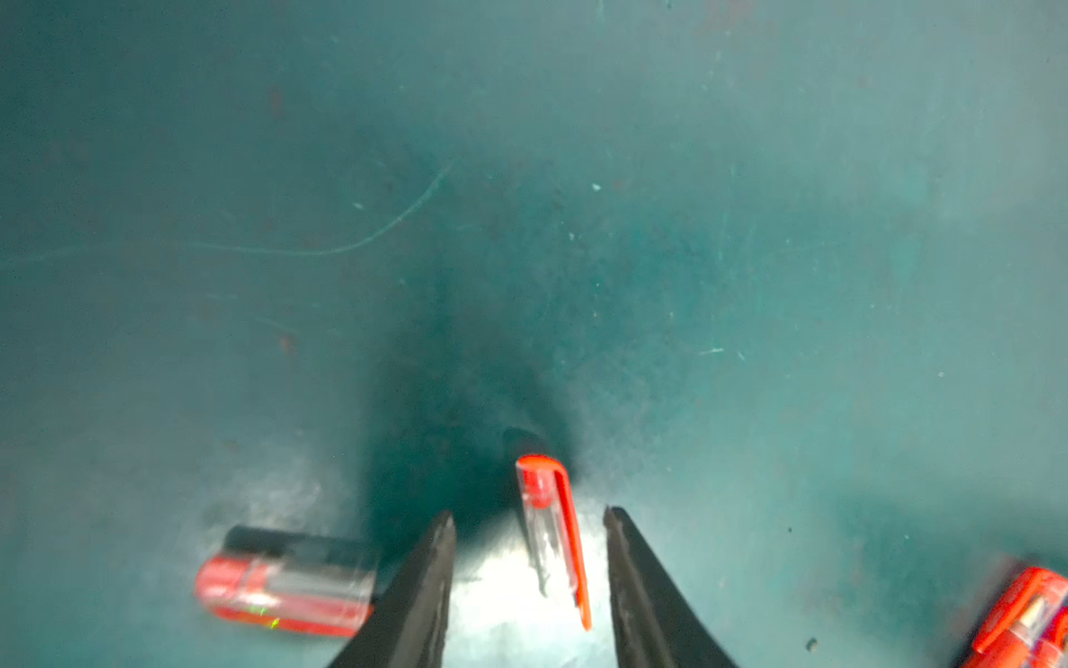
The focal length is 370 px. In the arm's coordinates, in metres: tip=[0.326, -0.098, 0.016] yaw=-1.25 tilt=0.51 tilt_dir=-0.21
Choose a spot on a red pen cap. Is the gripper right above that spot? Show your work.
Red pen cap: at (552, 520)
Spot straight below the gripper: (525, 527)
Offset right in the picture ~ 0.008 m
Offset up in the picture ~ 0.001 m
Picture right, in the arm's axes = (cos(yaw), sin(yaw)) = (cos(-1.25), sin(-1.25)) = (0.315, -0.949)
Picture up, in the arm's axes = (-sin(yaw), cos(yaw)) = (0.949, 0.315)
Move = offset right * picture right + offset up * picture up = 0.008 * (0.315, -0.949) + 0.001 * (0.949, 0.315) = (0.003, -0.007) m
Target = tip + move = (0.326, -0.098) + (0.003, -0.007) = (0.329, -0.105) m
Length of the move = sqrt(0.003**2 + (-0.007)**2) = 0.008 m
Lined up (within 0.02 m)? 0.008 < 0.02, so yes
